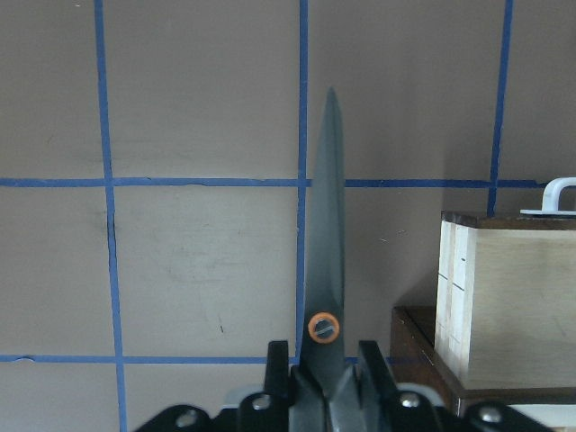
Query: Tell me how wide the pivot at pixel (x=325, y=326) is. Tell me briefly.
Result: About 11 millimetres across.
